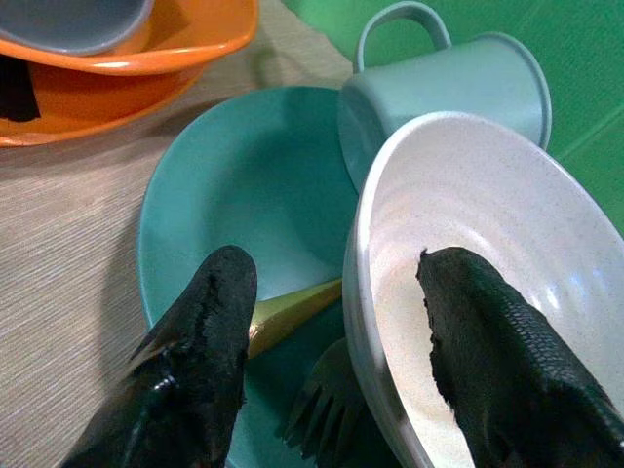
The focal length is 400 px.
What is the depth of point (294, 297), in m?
0.154
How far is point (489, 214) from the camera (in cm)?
17.4
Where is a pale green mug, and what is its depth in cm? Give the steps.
Pixel: (448, 82)
Edge pixels: (339, 105), (535, 60)
Span in the image = sqrt((535 - 339)^2 + (105 - 60)^2) = 201 px
Actual span: about 8.7 cm
Depth = focal length * actual span / span in the image = 400 * 8.7 / 201 = 17.3 cm
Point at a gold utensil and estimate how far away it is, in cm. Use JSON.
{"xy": [288, 307], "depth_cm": 15.0}
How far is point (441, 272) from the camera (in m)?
0.092
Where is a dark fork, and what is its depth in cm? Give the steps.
Pixel: (327, 404)
Edge pixels: (301, 391), (360, 413)
Span in the image = sqrt((360 - 301)^2 + (413 - 391)^2) = 63 px
Actual span: about 2.1 cm
Depth = focal length * actual span / span in the image = 400 * 2.1 / 63 = 13.3 cm
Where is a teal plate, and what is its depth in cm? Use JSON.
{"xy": [245, 186], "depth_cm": 17.4}
